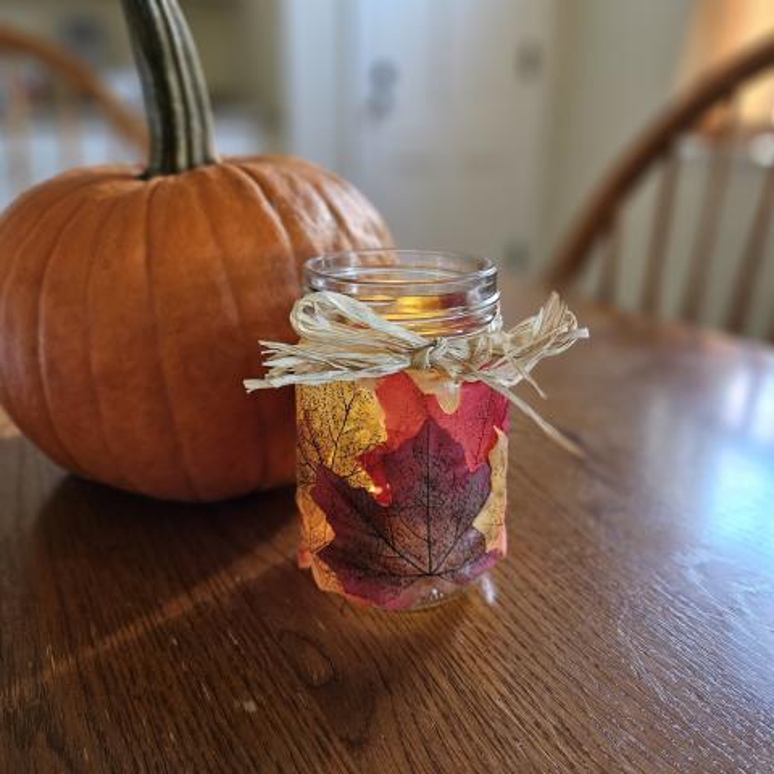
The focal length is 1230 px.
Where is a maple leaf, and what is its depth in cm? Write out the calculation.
Pixel: (407, 521)
Endpoints: (336, 574), (487, 463)
Size in pixels = √((487 − 336)² + (574 − 463)²) = 187 px
Physical size ≈ 6.7 cm
Depth = focal length × physical size / size in pixels = 1230 × 6.7 / 187 = 44.1 cm
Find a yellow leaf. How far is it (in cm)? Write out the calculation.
Pixel: (495, 497)
Endpoints: (491, 550), (499, 428)
Size in pixels = √((499 − 491)² + (550 − 428)²) = 122 px
Physical size ≈ 4.5 cm
Depth = focal length × physical size / size in pixels = 1230 × 4.5 / 122 = 45.4 cm
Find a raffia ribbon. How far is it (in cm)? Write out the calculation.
Pixel: (405, 350)
Endpoints: (263, 344), (586, 337)
Size in pixels = √((586 − 263)² + (344 − 337)²) = 323 px
Physical size ≈ 11.0 cm
Depth = focal length × physical size / size in pixels = 1230 × 11.0 / 323 = 41.9 cm
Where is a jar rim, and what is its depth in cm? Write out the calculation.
Pixel: (413, 286)
Endpoints: (305, 266), (499, 302)
Size in pixels = √((499 − 305)² + (302 − 266)²) = 197 px
Physical size ≈ 7.1 cm
Depth = focal length × physical size / size in pixels = 1230 × 7.1 / 197 = 44.3 cm
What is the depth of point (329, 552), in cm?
44.8
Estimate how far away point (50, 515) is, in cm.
54.0
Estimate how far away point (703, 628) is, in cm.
44.9
